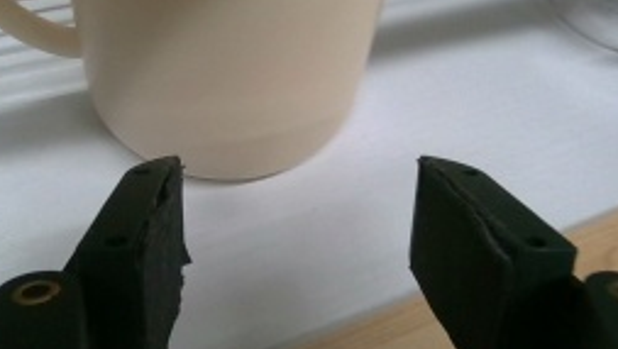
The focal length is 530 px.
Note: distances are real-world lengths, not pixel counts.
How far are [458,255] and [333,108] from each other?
0.08 metres

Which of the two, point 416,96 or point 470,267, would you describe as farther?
point 416,96

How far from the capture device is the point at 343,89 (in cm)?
15.2

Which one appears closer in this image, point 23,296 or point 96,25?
point 23,296

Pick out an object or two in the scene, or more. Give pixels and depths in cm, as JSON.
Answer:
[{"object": "cream mug", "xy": [230, 10], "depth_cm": 11.0}]

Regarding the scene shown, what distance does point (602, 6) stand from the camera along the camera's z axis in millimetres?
206

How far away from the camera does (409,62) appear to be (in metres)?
0.20

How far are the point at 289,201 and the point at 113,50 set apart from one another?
65mm

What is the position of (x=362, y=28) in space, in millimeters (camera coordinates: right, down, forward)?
(13, -37, 137)

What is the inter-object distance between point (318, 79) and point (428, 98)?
0.214ft

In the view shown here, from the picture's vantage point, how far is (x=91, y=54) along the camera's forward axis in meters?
0.13

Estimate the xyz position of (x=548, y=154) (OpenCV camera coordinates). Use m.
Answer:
(0.078, -0.007, 0.184)

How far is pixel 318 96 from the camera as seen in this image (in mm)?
144

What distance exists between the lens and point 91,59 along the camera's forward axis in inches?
5.32

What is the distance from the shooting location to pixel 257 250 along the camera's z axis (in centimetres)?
14.7

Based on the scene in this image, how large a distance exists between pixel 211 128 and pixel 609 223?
0.14 m

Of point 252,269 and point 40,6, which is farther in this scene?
point 40,6

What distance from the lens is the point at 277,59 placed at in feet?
0.41
